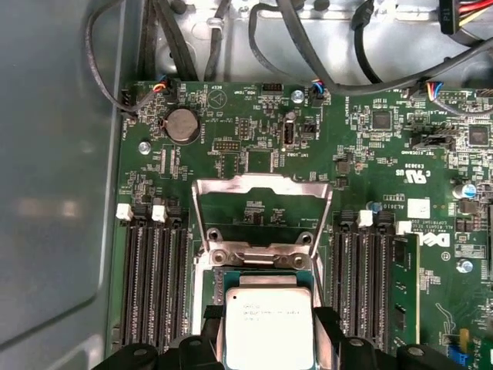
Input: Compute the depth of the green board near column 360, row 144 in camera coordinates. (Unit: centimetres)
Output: roughly 19 centimetres
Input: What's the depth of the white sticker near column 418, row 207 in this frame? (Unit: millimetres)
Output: roughly 181 millimetres
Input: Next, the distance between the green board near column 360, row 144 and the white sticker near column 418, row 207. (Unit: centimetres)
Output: roughly 5 centimetres
